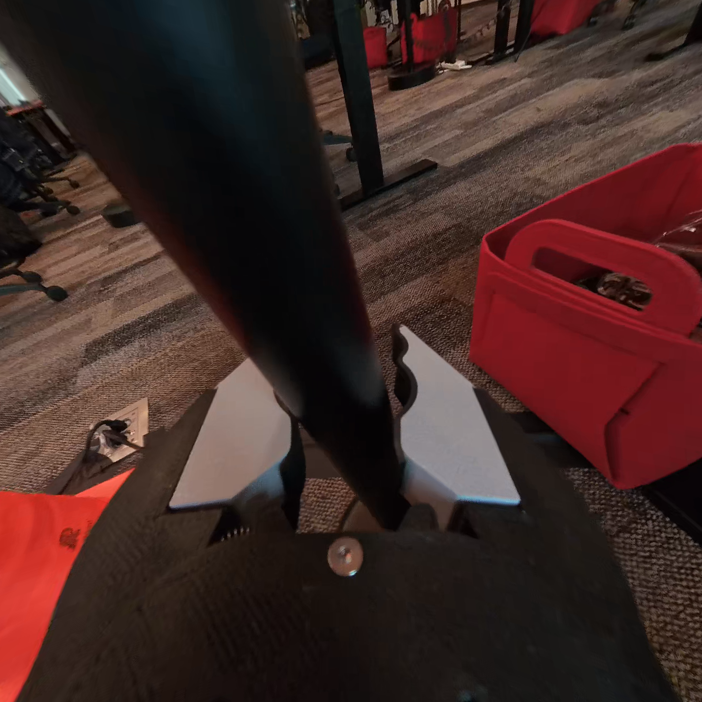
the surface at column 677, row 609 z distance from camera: 33.3 centimeters.
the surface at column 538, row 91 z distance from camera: 153.8 centimeters.
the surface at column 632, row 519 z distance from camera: 39.1 centimeters.
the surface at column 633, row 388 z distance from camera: 30.9 centimeters.
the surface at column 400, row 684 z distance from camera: 3.8 centimeters.
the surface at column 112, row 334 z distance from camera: 99.8 centimeters.
